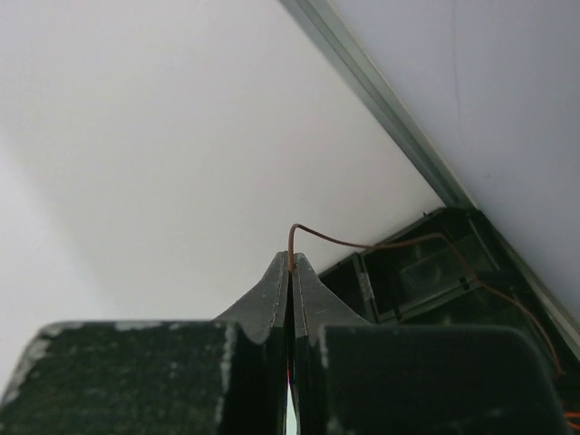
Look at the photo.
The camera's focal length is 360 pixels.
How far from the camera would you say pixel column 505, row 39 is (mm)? The camera is 154 millimeters from pixel column 505, row 39.
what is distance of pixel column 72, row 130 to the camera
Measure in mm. The depth is 379 millimeters.
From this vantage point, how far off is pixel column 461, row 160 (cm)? The depth is 36.4 centimeters.
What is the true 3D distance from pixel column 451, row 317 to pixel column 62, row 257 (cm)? Roughly 51.7 centimeters in a straight line.
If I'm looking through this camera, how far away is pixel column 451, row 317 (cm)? Roughly 42.3 centimeters.
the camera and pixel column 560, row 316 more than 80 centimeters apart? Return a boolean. False
